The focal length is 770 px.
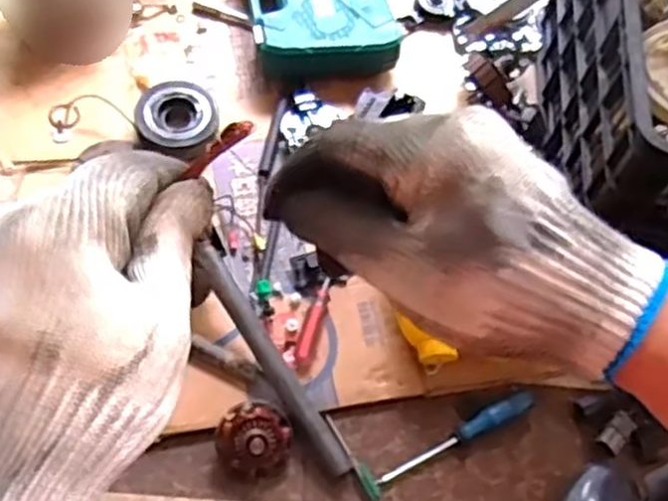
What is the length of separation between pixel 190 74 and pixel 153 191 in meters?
0.824

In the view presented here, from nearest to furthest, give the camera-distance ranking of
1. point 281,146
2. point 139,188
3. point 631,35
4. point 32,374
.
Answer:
point 32,374, point 139,188, point 631,35, point 281,146

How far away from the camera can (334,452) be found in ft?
2.620

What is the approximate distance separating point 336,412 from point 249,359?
0.114 m

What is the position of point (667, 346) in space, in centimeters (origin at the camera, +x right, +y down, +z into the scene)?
(11.1, 3.2, 25.9)

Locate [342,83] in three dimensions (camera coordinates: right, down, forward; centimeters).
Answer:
(1.1, -22.8, 104.1)

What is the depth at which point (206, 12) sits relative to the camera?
1.100m

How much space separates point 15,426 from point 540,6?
1.122 meters

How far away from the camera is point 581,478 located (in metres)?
0.794

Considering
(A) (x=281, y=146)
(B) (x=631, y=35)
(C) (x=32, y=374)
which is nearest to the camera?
(C) (x=32, y=374)

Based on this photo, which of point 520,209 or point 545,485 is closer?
point 520,209

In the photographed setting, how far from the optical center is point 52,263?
0.742 ft

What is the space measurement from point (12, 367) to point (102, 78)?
87.3 centimetres

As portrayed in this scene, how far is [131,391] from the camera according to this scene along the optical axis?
0.760ft

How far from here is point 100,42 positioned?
104.5 centimetres

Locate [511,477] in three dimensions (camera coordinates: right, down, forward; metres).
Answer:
(0.193, 0.247, 0.841)

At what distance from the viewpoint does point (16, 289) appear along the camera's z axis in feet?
0.735

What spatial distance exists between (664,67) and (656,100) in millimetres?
35

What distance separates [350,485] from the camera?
800 millimetres

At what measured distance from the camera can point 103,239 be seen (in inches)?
9.47

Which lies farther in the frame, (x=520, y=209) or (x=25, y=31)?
(x=25, y=31)

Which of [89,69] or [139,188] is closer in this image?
[139,188]

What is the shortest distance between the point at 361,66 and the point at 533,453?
545mm
